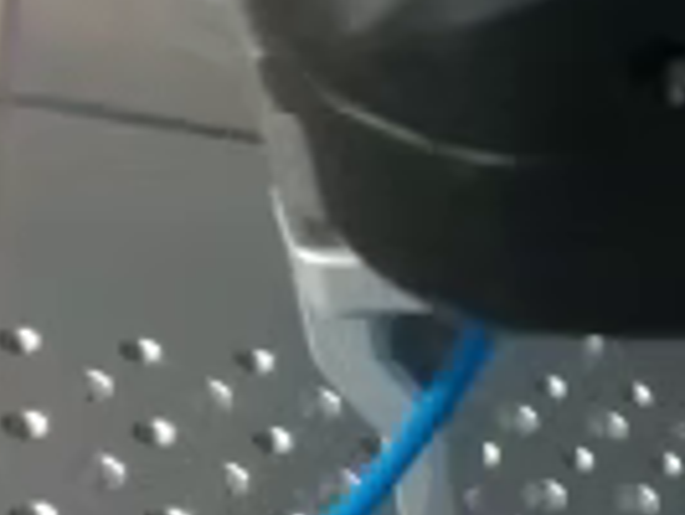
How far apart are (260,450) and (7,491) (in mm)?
43

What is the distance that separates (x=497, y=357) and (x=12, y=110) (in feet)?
0.35

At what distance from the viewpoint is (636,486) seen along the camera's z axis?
0.973 ft

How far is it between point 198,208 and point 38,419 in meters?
0.07

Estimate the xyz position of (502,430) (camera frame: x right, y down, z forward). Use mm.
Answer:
(30, 33, 299)

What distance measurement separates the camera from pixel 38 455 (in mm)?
263

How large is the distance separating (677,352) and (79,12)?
148 mm

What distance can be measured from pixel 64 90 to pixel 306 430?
98 mm

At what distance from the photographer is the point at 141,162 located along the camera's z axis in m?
0.33

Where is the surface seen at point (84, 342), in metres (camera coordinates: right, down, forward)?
(-0.044, 0.015, 0.286)

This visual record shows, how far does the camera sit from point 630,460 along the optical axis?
0.989 feet

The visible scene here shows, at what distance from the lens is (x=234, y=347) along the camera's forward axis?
295 mm

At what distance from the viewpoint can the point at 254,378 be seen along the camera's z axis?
0.29 m

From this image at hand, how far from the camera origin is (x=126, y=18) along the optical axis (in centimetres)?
36.9

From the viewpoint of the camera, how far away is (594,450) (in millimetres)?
300

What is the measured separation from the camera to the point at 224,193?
0.33 m

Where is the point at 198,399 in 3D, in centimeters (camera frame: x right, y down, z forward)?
(-2.5, 2.5, 28.2)
